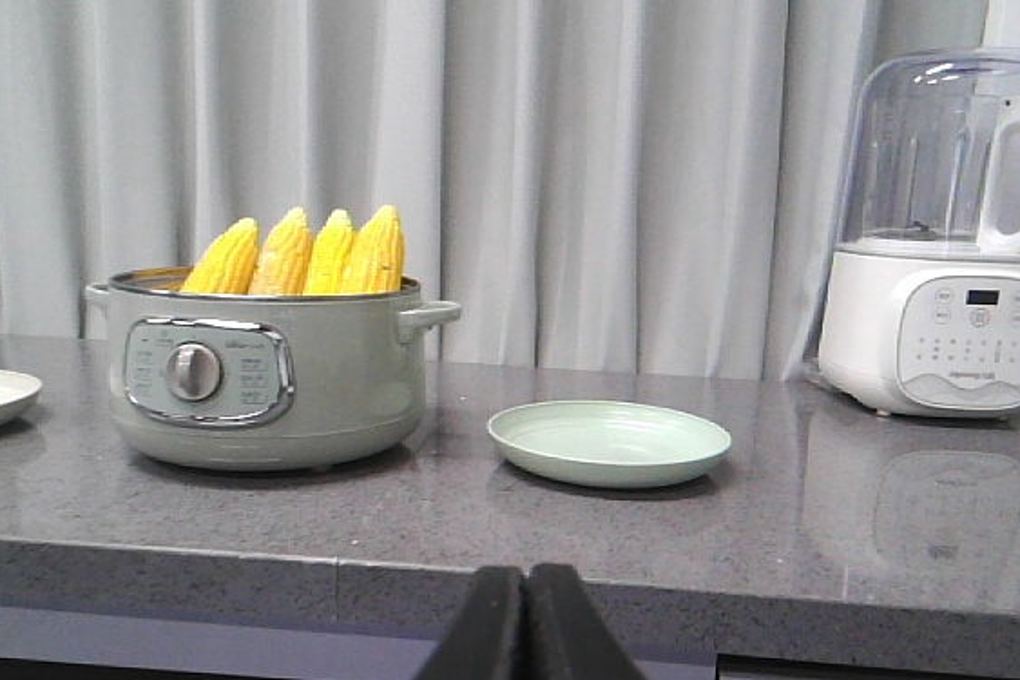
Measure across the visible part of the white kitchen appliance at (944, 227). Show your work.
Actual size ≈ 35.7 cm
Edge pixels: (926, 415), (963, 49)
Size in pixels = √((963 − 926)² + (415 − 49)²) = 368 px
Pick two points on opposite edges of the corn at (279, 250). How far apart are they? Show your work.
Actual size ≈ 4.1 cm
Edge pixels: (263, 246), (308, 259)
Size in pixels = √((308 − 263)² + (259 − 246)²) = 47 px
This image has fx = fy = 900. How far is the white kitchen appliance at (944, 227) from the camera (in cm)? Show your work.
Distance = focal length × actual size / size in pixels = 900 × 35.7 / 368 = 87.3 cm
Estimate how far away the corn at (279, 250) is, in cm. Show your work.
Distance = focal length × actual size / size in pixels = 900 × 4.1 / 47 = 78.5 cm
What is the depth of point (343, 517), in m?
0.588
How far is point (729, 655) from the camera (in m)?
0.532
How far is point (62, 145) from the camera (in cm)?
113.2
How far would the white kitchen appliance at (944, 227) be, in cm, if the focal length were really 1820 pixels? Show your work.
Distance = focal length × actual size / size in pixels = 1820 × 35.7 / 368 = 176.6 cm
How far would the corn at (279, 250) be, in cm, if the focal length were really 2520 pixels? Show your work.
Distance = focal length × actual size / size in pixels = 2520 × 4.1 / 47 = 219.8 cm
